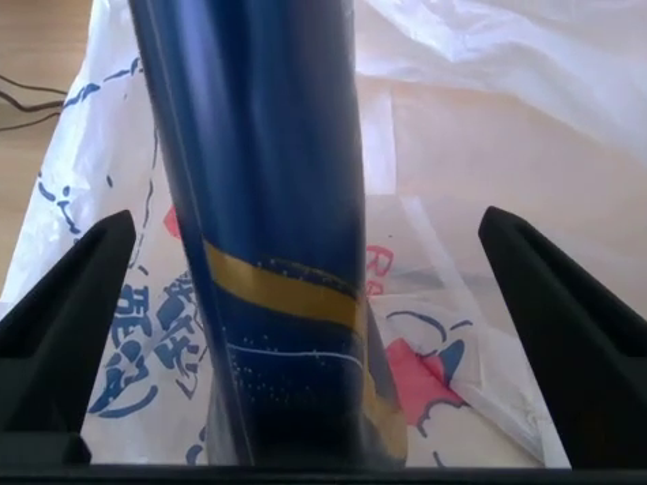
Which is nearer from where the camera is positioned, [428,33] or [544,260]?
[544,260]

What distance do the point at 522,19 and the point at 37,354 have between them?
19.9 cm

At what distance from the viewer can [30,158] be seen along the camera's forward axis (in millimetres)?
424

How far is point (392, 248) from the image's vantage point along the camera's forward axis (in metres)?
0.244

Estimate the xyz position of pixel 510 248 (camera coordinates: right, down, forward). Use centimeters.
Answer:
(4.5, 0.2, 11.4)

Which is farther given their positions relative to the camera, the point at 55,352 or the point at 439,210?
the point at 439,210

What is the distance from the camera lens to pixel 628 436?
7.6 cm

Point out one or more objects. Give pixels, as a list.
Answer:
- shopping bag (484, 120)

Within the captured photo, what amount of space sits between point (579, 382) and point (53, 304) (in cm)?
10.1

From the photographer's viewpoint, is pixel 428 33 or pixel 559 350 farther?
pixel 428 33

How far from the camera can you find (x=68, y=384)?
77 millimetres

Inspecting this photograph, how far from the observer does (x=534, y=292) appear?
0.337 feet

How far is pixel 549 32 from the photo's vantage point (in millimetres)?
180

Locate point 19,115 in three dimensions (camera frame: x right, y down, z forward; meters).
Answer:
(-0.419, -0.176, 0.572)

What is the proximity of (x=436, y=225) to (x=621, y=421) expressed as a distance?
0.585 feet

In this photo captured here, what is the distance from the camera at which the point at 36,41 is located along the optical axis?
547 mm

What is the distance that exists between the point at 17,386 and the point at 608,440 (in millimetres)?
98

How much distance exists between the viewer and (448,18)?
0.191m
